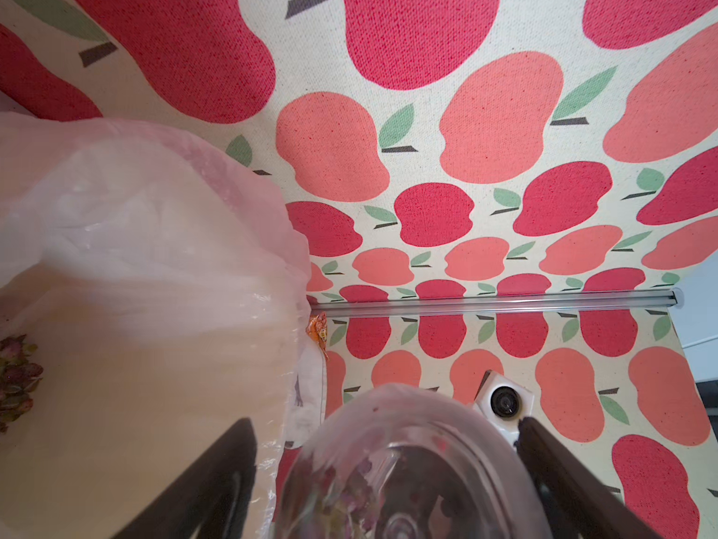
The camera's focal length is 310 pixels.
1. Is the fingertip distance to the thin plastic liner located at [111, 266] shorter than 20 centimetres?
No
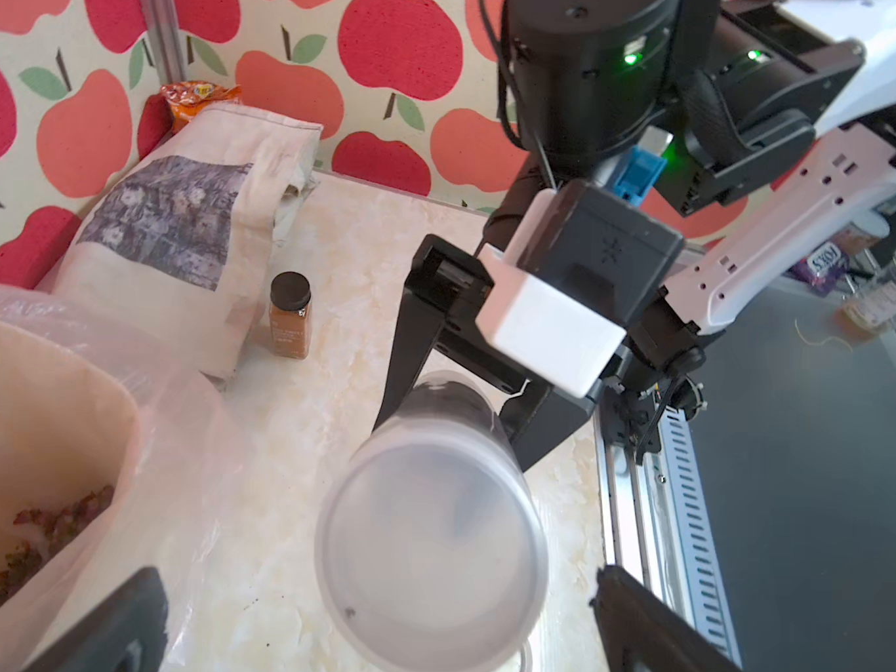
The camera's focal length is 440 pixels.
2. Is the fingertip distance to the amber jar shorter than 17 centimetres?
No
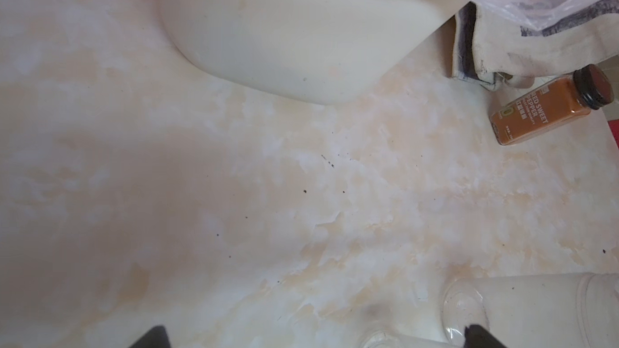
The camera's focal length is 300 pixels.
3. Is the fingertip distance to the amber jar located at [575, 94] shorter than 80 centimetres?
Yes
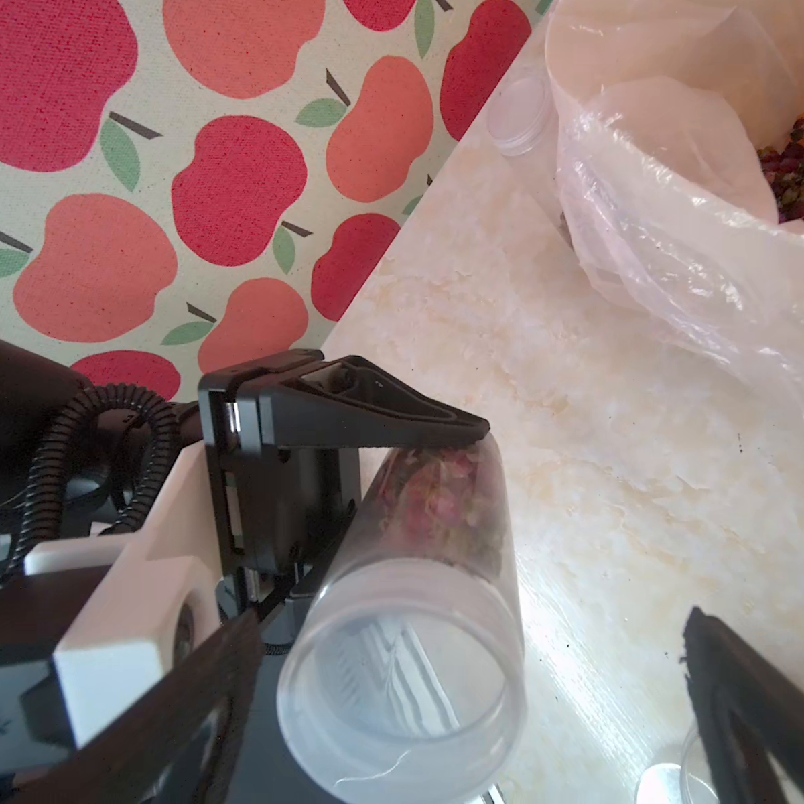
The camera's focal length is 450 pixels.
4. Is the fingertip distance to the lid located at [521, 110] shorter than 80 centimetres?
Yes
